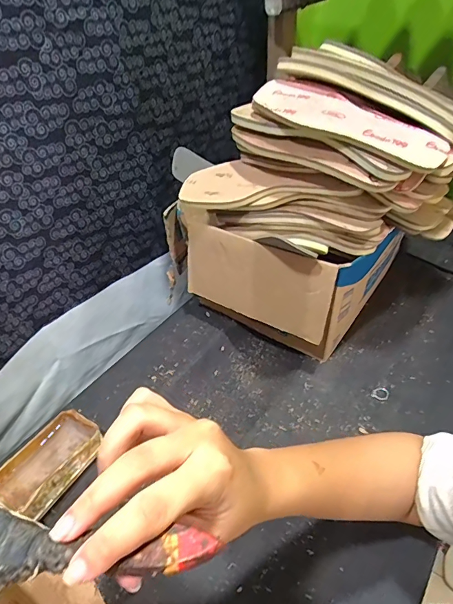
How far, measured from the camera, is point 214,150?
0.918 metres

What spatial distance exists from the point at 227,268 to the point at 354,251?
17.5 centimetres

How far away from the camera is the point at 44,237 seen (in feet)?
2.185

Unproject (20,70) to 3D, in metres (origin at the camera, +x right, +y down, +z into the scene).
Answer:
(-0.272, -0.305, 0.547)

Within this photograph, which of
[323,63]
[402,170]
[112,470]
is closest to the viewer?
[112,470]

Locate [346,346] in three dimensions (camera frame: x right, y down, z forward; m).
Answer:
(0.183, 0.068, 0.627)

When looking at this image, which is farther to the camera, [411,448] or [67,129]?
[67,129]

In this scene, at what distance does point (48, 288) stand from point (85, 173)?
0.208 m

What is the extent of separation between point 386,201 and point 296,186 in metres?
0.112

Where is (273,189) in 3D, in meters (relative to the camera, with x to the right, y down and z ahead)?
(0.061, -0.147, 0.542)

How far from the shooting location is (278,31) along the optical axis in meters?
0.834

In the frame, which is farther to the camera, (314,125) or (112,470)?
(314,125)

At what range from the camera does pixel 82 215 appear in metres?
0.706

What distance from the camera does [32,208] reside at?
631 millimetres

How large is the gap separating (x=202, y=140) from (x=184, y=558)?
83.5cm

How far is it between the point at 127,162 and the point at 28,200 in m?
0.190

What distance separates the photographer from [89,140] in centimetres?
66.2

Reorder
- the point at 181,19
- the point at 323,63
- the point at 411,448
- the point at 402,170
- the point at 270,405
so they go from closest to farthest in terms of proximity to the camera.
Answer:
the point at 411,448 → the point at 402,170 → the point at 323,63 → the point at 270,405 → the point at 181,19

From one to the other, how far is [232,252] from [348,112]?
21.7cm

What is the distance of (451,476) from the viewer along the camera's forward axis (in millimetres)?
320

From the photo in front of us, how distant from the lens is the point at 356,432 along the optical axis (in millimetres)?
525

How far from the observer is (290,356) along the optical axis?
64.3 centimetres

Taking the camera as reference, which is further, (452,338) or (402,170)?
(452,338)
